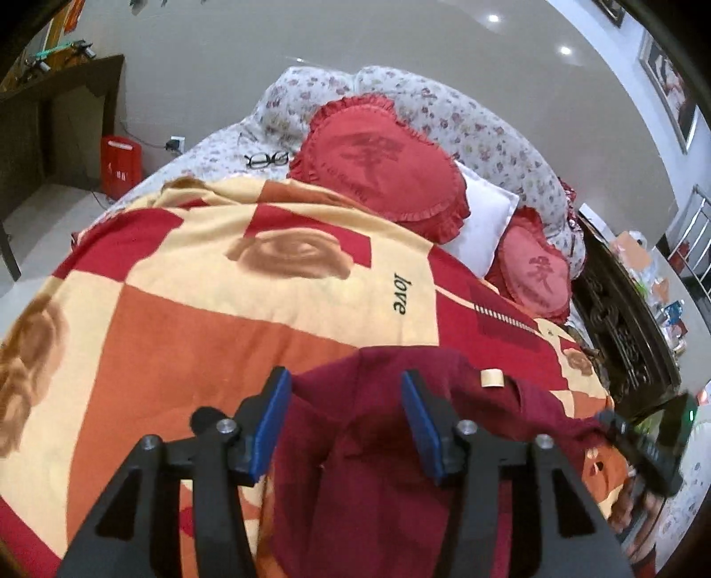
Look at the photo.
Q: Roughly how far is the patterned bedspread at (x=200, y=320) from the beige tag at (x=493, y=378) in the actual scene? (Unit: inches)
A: 11.1 inches
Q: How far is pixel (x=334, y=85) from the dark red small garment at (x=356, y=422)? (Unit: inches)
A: 31.4 inches
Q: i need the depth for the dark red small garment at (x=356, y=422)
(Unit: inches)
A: 7.3 inches
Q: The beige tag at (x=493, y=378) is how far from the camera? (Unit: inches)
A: 9.5 inches
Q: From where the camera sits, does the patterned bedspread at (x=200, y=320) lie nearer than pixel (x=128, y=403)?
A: nope
